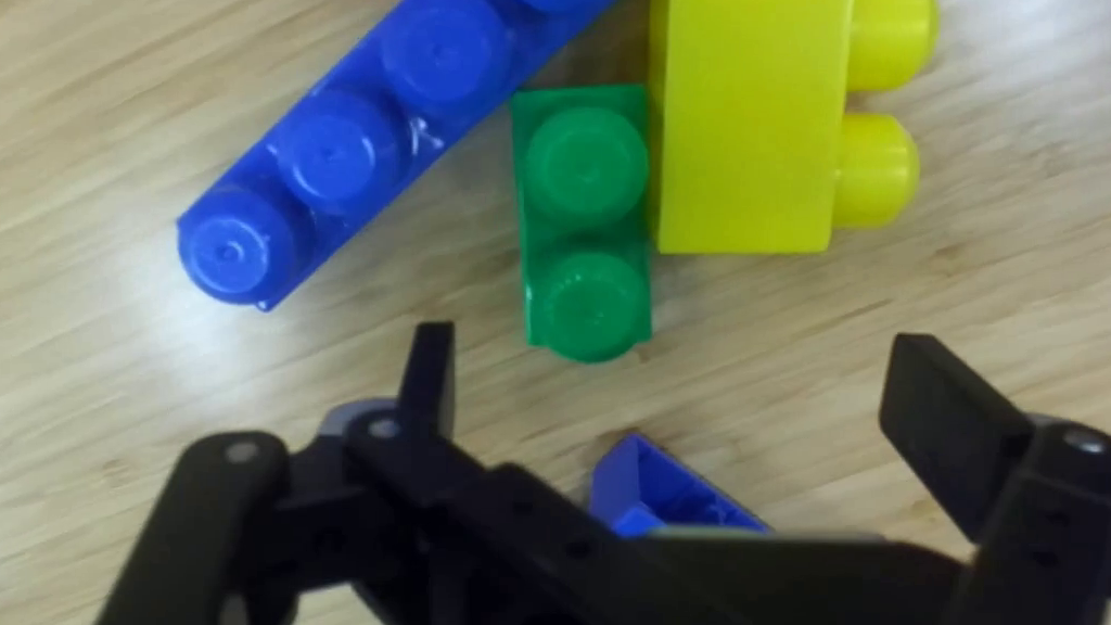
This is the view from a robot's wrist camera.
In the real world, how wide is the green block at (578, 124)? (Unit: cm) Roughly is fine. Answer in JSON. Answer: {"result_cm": 3}
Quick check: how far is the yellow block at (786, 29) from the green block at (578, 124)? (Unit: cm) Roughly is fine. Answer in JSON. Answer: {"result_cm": 5}
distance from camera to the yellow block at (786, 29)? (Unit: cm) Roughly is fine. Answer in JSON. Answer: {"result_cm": 16}
